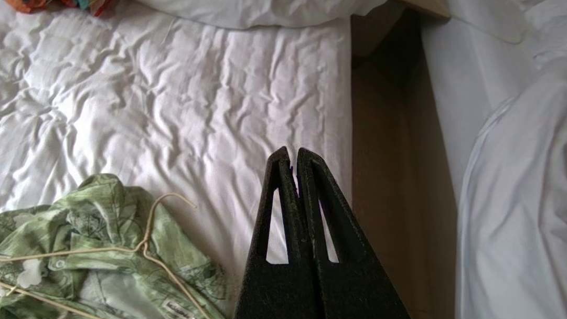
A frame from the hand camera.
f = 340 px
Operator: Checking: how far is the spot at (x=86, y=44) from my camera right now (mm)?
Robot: 709 mm
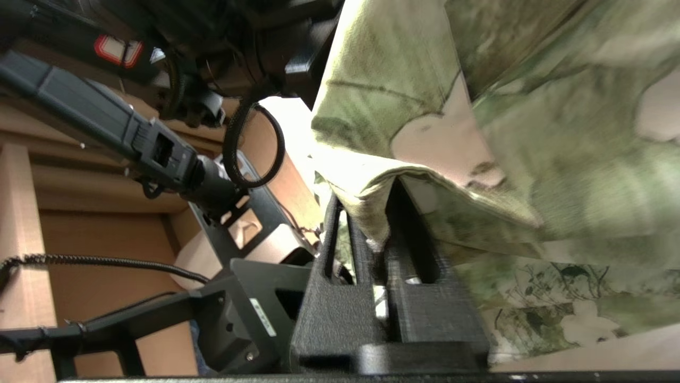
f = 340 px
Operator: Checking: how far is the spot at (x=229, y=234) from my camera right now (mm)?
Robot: 665 mm
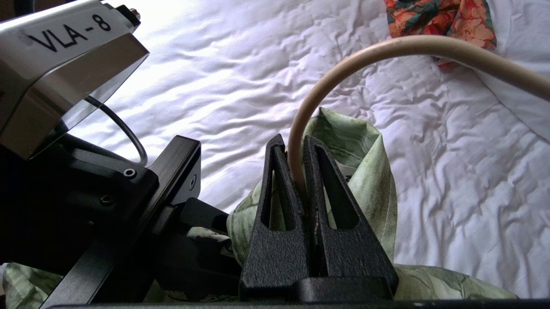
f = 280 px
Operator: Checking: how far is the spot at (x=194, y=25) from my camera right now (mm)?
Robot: 605 mm
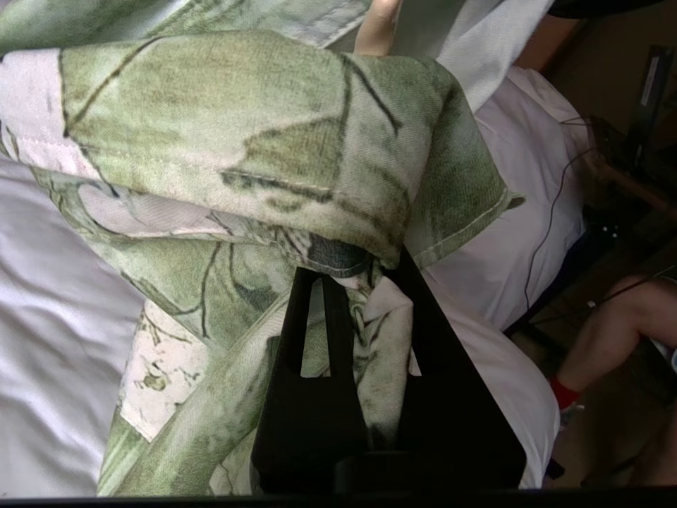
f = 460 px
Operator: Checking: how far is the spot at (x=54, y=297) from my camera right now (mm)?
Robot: 350 mm
